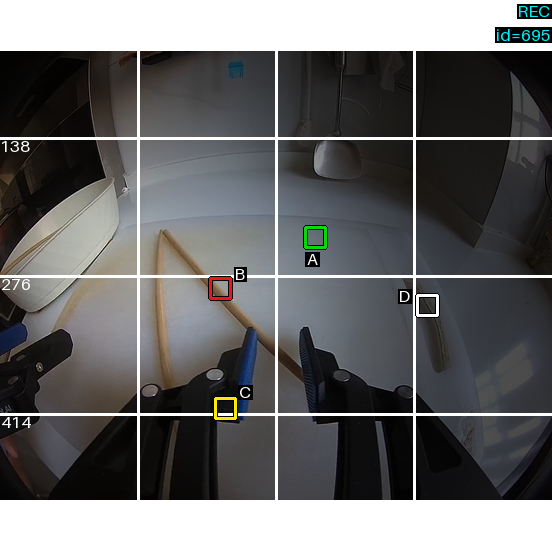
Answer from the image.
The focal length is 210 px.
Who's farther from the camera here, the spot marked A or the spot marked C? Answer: spot marked A
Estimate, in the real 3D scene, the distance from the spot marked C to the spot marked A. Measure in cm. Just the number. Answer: 18.1
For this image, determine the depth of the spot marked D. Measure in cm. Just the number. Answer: 15.1
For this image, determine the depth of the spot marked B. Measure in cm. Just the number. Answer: 16.2
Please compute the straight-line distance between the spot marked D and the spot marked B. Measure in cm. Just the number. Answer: 17.6
